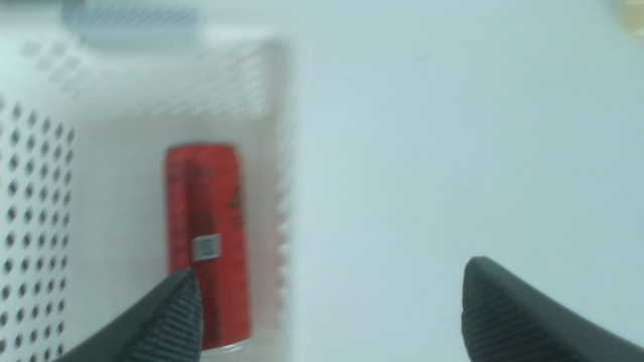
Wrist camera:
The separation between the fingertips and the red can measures 181 mm.
